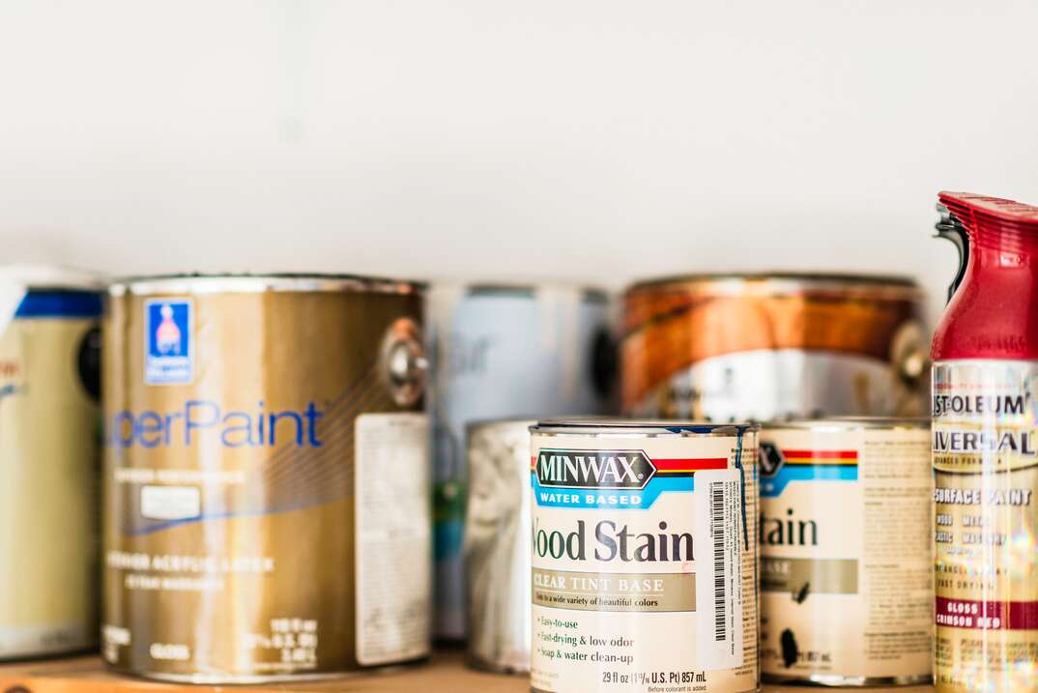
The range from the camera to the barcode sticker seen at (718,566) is 96.6 centimeters.
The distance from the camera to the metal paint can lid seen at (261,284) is 106.0 centimeters.
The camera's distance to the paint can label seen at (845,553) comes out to 101.7 centimeters.
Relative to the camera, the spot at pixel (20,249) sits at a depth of 132.9 centimeters.
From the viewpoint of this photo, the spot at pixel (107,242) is 133.4 centimeters away.
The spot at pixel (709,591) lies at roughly 96.2 centimeters from the camera.
